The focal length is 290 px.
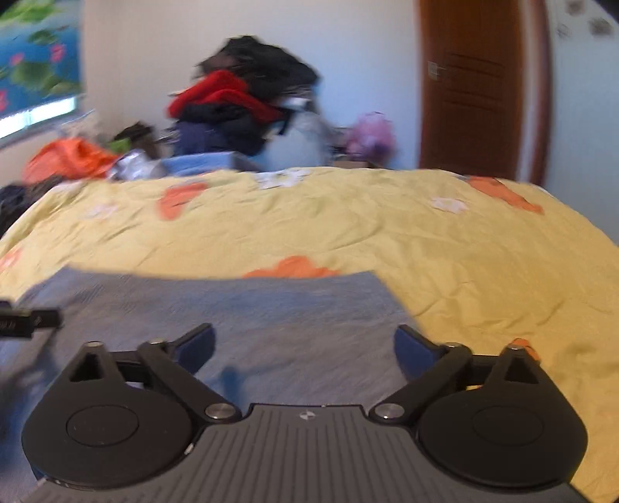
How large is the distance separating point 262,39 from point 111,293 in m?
2.209

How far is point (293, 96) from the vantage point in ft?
5.135

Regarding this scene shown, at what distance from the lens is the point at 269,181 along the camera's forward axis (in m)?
0.488

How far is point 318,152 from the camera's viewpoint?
1618 millimetres

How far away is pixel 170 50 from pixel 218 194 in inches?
92.09

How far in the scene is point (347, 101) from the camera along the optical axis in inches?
73.04

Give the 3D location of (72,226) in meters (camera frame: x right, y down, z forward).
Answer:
(-0.429, -0.060, 0.397)

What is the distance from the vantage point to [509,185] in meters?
0.452

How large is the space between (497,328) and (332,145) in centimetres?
171.7

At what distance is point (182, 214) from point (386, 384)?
0.365m

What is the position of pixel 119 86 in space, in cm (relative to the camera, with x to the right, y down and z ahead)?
(-176.2, -163.9, 192.6)

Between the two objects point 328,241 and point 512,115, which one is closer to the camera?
point 328,241

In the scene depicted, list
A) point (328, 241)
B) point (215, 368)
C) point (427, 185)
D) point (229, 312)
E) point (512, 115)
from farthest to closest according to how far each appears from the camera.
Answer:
point (512, 115) > point (427, 185) > point (328, 241) > point (229, 312) > point (215, 368)

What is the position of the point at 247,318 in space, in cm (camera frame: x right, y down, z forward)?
(-4.5, 4.6, 21.7)

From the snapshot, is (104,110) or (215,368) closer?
(215,368)

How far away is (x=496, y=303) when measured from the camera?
0.676ft

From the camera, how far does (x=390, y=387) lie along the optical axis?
0.498 feet

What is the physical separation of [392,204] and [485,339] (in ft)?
0.811

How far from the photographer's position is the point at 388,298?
0.218 meters

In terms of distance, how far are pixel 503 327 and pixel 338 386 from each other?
140 millimetres

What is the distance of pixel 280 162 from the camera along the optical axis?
1.561 metres

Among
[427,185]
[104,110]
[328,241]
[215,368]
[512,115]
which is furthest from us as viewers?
[104,110]
